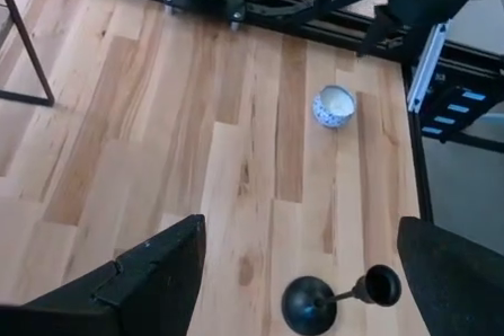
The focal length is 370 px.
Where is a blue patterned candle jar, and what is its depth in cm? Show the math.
Position in the image: (334, 103)
Edge pixels: (319, 92), (347, 120)
Span in the image = sqrt((347 - 319)^2 + (120 - 92)^2) = 40 px
True span ≈ 6.0 cm
Distance = focal length * true span / span in the image = 370 * 6.0 / 40 = 55.5 cm
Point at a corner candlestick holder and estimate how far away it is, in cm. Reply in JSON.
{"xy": [309, 300], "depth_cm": 42.5}
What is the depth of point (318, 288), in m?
0.44
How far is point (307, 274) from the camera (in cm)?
46.1
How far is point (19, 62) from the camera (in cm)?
48.1
